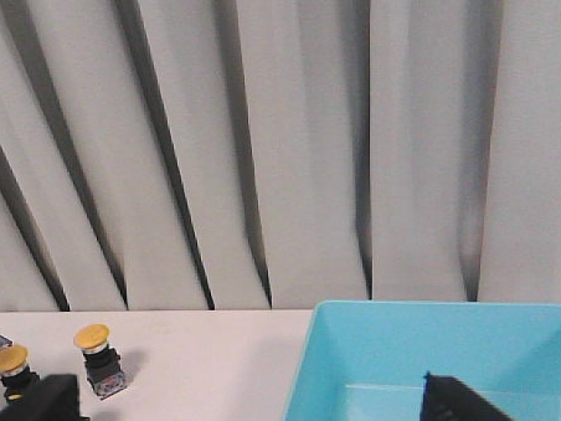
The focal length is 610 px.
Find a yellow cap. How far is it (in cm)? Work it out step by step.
Location: (93, 335)
Edges: (75, 342), (108, 331)
Size in the image = sqrt((108 - 75)**2 + (342 - 331)**2) = 35 px
Real size ~ 3.7 cm
Depth = focal length * real size / size in the image = 610 * 3.7 / 35 = 64.5 cm
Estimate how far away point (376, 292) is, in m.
0.74
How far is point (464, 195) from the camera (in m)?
0.66
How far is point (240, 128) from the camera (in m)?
0.67
